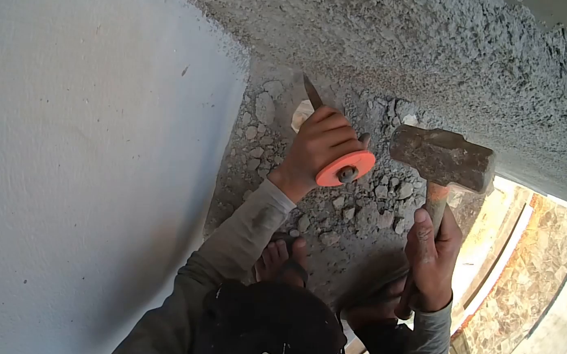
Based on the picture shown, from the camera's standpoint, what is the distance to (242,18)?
194 mm

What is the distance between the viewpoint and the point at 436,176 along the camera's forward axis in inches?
8.53

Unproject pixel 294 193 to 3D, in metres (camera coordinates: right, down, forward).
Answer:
(0.015, 0.023, 0.352)

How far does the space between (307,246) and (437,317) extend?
308 millimetres

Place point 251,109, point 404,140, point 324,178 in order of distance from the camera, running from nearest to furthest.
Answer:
point 404,140
point 324,178
point 251,109

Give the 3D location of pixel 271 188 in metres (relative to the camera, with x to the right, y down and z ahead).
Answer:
(-0.017, 0.016, 0.349)

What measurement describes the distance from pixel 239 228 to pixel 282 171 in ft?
0.339

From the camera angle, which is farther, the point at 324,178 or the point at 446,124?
the point at 446,124

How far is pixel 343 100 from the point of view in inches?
17.01

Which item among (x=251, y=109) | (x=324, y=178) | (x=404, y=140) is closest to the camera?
(x=404, y=140)

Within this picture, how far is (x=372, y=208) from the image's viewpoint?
465 mm

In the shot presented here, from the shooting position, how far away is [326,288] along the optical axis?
0.533 m

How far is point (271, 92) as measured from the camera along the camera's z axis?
42.0 centimetres

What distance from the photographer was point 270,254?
47.8 centimetres

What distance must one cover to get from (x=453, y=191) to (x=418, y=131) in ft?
12.913

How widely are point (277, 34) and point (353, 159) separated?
0.536 feet

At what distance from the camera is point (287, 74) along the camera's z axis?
0.410m

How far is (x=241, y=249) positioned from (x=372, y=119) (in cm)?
31.2

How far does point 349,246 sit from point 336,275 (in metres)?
0.077

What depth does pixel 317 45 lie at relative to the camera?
9.35 inches

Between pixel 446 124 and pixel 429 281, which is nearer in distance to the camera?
pixel 429 281

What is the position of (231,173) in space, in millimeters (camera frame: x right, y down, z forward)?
(-98, -7, 463)
